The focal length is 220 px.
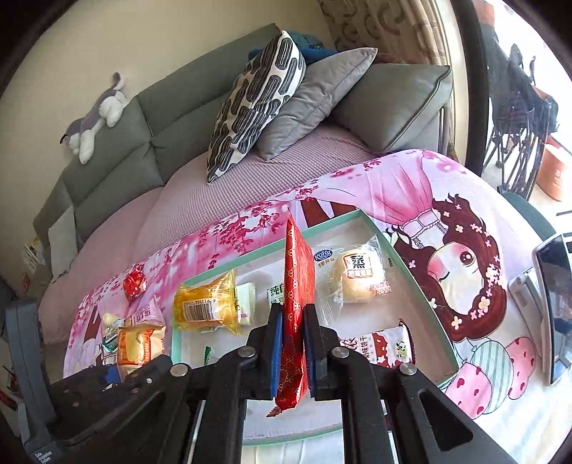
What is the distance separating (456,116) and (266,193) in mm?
767

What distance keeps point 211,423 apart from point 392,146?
0.502m

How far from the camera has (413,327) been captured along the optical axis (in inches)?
7.42

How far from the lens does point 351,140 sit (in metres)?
0.461

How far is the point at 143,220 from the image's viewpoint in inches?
27.29

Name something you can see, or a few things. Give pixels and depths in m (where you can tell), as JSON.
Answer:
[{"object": "patterned pillow", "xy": [257, 104], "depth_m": 0.397}, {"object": "flat red patterned packet", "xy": [299, 264], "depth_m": 0.141}, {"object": "tray", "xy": [414, 312], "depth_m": 0.196}, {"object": "stand", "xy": [527, 306]}]

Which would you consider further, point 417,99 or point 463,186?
point 417,99

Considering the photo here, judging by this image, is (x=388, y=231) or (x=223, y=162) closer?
(x=388, y=231)

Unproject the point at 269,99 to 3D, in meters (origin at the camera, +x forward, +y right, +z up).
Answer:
(0.395, -0.045, 0.332)

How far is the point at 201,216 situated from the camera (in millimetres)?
478

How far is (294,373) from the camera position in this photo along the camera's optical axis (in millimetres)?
96

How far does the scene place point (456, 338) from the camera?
162 mm

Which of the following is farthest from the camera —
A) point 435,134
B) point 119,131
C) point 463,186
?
point 119,131

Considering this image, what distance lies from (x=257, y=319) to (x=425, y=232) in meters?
0.244

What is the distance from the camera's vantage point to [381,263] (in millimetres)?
229

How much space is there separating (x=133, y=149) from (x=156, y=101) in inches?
10.48

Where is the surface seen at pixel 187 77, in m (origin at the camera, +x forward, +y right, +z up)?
(0.692, -0.474, 0.805)

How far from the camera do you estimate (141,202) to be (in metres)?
0.812
